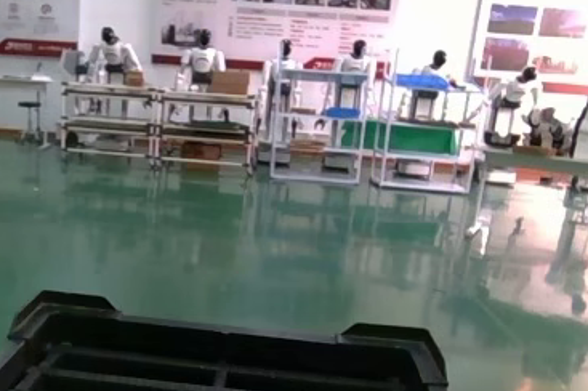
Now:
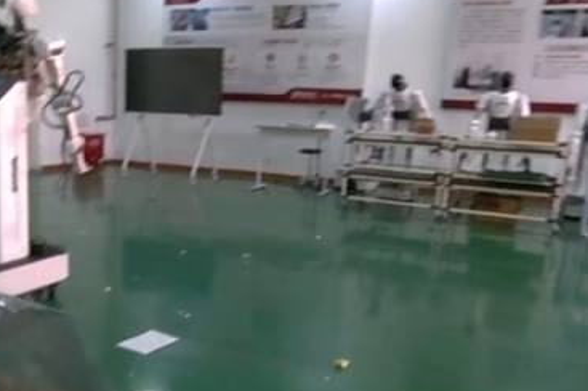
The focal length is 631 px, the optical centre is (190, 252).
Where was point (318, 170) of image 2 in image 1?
[38, 124]
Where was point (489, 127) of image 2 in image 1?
[192, 81]
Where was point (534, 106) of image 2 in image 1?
[228, 62]
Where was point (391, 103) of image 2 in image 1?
[104, 56]
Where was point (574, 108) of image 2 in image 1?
[261, 65]
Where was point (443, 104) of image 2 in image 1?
[152, 59]
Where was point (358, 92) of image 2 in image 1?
[73, 44]
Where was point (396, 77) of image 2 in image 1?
[107, 31]
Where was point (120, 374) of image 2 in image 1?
out of view
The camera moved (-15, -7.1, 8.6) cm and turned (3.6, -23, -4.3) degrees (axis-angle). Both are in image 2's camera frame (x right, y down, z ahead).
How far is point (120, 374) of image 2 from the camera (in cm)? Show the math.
Same point in image 1: out of view, so can't triangulate
Depth ≈ 263.5 cm
